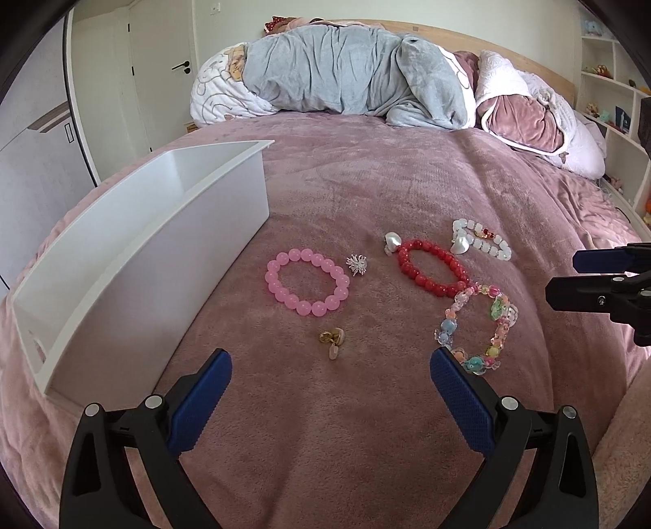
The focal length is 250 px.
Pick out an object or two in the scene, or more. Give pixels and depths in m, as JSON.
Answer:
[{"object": "rectangular white plastic bin", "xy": [134, 261], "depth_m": 0.115}]

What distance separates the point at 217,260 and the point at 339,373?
146 millimetres

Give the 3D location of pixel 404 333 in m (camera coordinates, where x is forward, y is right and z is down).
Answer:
(0.171, 0.054, 0.038)

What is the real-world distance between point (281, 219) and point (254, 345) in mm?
169

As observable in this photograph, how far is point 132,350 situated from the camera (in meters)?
0.124

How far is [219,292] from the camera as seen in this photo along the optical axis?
21.7 cm

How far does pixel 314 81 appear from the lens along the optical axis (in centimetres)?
68.1

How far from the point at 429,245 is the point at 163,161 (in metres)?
0.351

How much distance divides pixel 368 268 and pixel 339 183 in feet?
0.586

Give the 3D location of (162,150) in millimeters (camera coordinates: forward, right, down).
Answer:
(528, -472, -373)

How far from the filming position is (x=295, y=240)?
10.27 inches

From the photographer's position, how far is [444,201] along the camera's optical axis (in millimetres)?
290

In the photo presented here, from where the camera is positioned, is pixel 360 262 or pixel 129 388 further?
pixel 360 262

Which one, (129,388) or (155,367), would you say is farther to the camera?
(155,367)

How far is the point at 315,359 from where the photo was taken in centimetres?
16.9

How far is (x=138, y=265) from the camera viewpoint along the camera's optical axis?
0.118m

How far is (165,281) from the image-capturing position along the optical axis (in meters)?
0.149

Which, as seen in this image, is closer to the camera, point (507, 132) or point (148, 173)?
point (148, 173)
